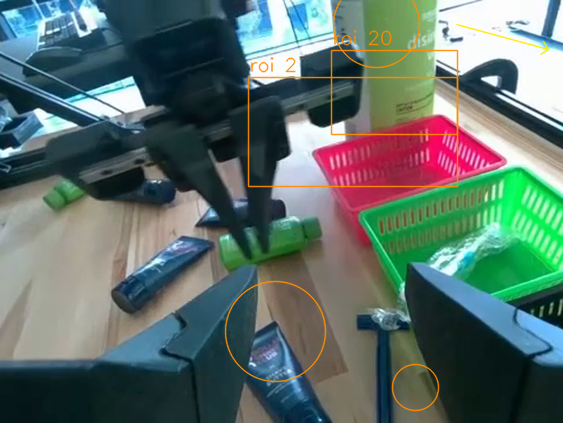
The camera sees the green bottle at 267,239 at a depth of 20 centimeters.
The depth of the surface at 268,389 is 25 centimeters.
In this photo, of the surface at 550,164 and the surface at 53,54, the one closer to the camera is the surface at 550,164.
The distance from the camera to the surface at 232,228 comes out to 20 centimeters.
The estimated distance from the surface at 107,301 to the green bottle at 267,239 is 24 centimeters.
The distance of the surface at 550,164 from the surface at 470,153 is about 11 centimeters.
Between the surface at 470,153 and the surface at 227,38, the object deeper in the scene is the surface at 470,153.
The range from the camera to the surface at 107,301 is 37 centimeters.
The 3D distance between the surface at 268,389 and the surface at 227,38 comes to 21 centimeters.
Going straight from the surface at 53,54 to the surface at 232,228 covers 85 centimeters.
